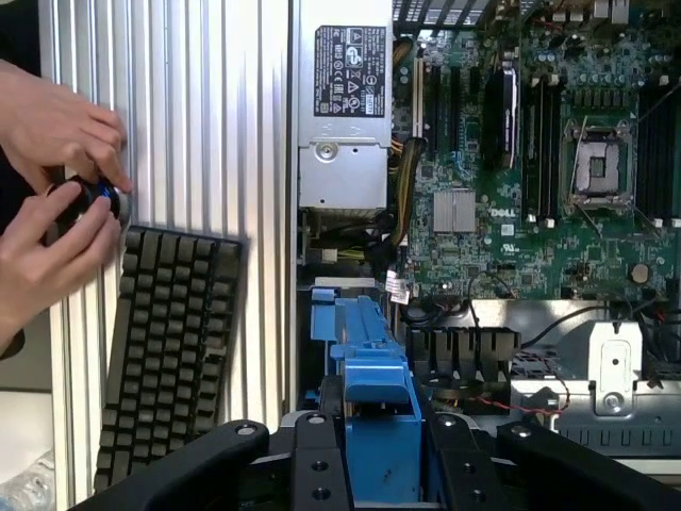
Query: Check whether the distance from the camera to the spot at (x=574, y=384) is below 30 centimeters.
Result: Nope.
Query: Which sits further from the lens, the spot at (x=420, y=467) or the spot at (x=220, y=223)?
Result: spot at (x=220, y=223)
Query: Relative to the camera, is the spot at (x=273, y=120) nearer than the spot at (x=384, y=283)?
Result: Nope.
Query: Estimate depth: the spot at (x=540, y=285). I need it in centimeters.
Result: 45.3
